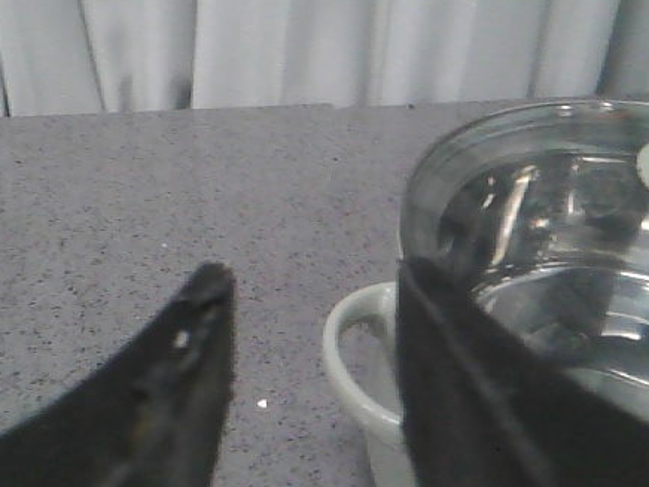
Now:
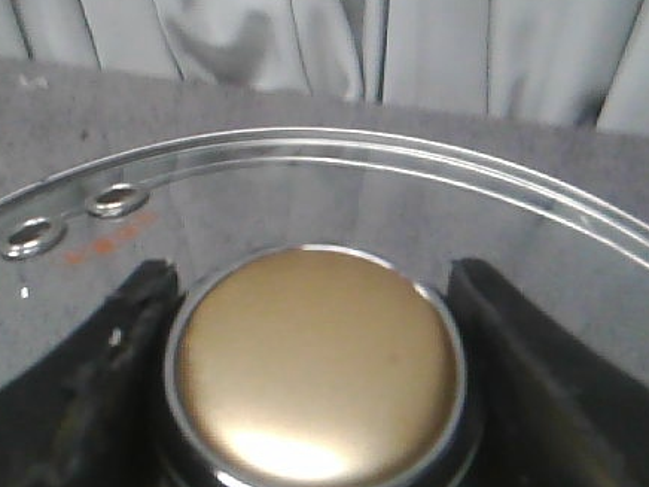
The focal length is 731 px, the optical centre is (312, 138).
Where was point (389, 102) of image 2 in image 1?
[16, 114]
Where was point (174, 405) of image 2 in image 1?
moved
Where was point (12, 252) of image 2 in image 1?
out of view
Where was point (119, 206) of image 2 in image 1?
out of view
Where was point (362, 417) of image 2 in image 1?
out of view
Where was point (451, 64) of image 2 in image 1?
[63, 70]
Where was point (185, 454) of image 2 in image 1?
on the gripper
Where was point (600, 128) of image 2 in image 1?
[196, 108]
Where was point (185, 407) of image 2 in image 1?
moved
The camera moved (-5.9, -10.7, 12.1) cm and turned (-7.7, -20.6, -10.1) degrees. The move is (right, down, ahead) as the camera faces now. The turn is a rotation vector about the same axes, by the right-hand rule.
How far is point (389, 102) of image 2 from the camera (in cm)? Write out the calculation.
Same point in image 1: (16, 114)
Lens distortion: small
Corrected for the turn = (16, 114) rotated by (7.7, 20.6, 10.1) degrees = (307, -7)
Shift in y = -7 - 102 = -109 px
Pixels from centre = -7 - 138 = -145 px
Depth = (focal length × move down - pixels from centre × move ahead) / shift = (731 × (-10.7) - (-145) × 12.1) / (-109) = (-7821.7 - (-1754.5)) / (-109) = -6067.2 / (-109) = 55.7 cm
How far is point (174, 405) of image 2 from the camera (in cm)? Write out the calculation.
Same point in image 1: it moved, so can't triangulate
Estimated depth ≈ 8.6 cm
